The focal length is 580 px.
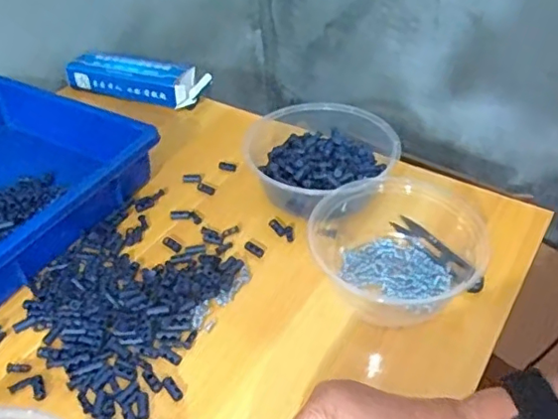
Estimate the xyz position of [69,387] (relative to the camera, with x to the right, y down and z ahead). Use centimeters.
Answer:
(-15.1, 12.9, 41.9)

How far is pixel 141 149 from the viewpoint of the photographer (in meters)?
0.562

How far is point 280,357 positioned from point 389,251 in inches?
5.40

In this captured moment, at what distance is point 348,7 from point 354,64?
10.1 centimetres

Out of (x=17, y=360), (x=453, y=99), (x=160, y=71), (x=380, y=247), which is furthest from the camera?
(x=453, y=99)

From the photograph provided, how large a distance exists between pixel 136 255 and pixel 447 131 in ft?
2.247

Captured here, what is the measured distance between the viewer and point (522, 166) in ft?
3.243

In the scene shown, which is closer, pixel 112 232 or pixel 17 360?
pixel 17 360

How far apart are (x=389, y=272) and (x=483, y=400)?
0.634ft

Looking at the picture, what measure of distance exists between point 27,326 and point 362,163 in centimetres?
32.7

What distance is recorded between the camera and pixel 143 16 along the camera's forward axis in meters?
0.851

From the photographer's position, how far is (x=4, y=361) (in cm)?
44.1

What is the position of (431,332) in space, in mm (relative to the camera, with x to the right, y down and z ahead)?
(117, 94, 447)

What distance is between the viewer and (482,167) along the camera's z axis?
1.031m

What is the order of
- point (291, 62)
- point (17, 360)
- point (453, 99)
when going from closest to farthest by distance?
point (17, 360) → point (453, 99) → point (291, 62)

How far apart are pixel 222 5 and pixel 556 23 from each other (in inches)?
20.67

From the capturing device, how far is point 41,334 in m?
0.457

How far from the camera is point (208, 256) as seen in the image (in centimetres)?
50.7

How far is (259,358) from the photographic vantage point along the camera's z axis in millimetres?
440

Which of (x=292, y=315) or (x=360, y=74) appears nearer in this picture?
(x=292, y=315)

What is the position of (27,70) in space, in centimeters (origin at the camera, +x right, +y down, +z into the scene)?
(-30.7, -16.9, 70.8)

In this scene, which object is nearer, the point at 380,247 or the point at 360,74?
the point at 380,247

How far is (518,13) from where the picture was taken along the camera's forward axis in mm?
842
